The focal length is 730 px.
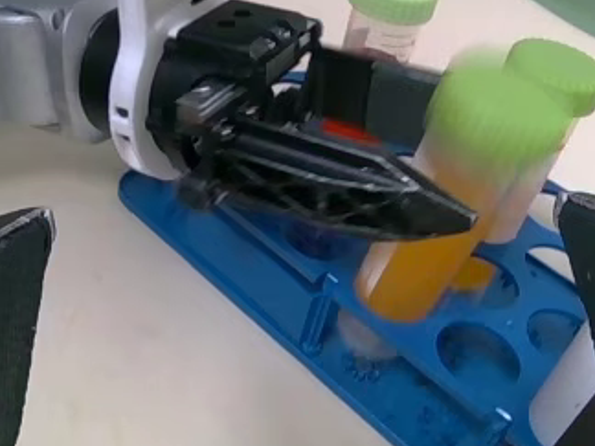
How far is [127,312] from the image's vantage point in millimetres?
273

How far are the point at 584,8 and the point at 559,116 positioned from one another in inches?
18.18

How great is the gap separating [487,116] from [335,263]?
0.263 feet

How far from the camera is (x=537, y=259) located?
29.3 cm

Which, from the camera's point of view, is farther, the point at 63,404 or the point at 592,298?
the point at 63,404

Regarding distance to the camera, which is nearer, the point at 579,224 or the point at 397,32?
the point at 579,224

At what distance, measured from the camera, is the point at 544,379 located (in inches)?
9.21

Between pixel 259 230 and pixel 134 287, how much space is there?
6.1 cm

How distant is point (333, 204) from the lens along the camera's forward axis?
20.8 cm

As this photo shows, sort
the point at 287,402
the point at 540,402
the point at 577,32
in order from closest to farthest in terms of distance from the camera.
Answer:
1. the point at 540,402
2. the point at 287,402
3. the point at 577,32

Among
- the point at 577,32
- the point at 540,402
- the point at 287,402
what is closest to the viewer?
the point at 540,402

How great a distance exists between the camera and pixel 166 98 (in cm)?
22.1

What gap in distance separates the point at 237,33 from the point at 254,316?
0.356ft

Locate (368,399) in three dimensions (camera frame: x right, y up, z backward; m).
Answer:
(0.024, -0.061, -0.259)

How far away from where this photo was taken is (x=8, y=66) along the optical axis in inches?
9.33

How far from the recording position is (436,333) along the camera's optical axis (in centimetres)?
23.9

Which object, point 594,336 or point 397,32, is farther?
point 397,32

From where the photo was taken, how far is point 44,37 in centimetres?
23.3

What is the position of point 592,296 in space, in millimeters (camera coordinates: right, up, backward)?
(38, -9, -97)

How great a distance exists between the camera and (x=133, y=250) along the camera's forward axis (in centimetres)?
29.6

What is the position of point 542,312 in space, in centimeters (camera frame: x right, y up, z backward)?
(8.5, -3.1, -26.2)

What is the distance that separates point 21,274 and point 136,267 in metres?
0.208

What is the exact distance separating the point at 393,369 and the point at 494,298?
0.143 feet
